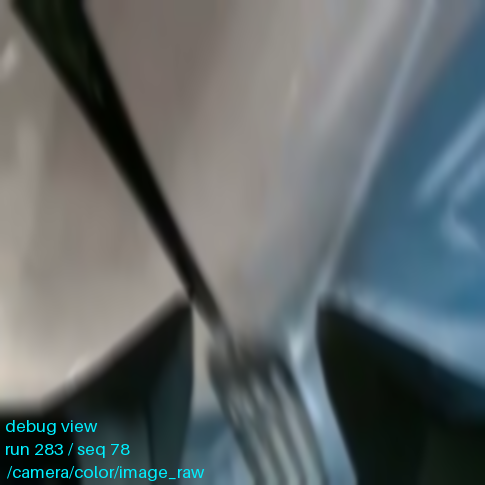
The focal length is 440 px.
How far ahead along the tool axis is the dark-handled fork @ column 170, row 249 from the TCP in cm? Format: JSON {"answer_cm": 3.6}
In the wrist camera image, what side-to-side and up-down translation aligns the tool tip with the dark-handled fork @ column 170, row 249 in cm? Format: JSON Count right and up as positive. {"right_cm": -2.8, "up_cm": 0.4}
